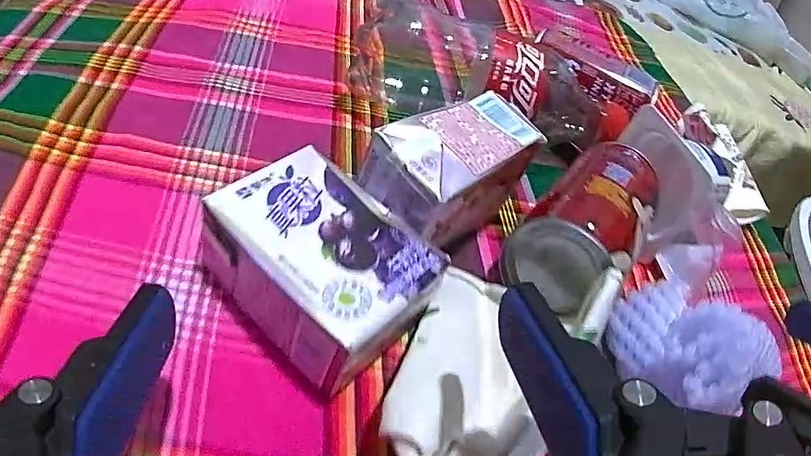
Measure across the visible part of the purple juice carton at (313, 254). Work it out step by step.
True size ≈ 5.9 cm
Endpoints: (247, 318), (373, 198)
Size in pixels = √((373 - 247)² + (318 - 198)²) = 174 px
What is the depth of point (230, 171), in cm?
21.5
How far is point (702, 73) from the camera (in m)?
0.65
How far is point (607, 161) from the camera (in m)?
0.19
